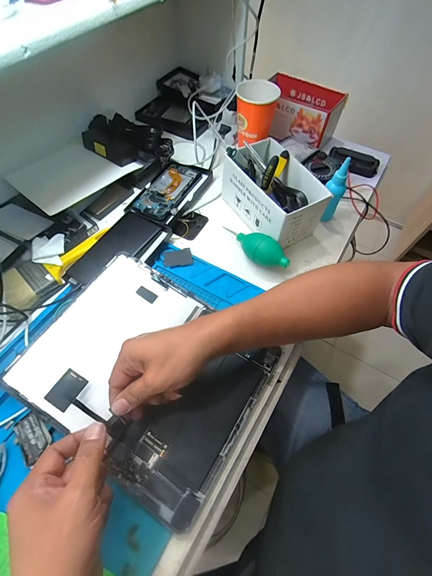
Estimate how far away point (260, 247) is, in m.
0.45
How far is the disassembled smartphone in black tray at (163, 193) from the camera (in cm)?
56.1
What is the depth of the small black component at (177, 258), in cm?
48.1
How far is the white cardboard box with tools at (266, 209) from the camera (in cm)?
49.5
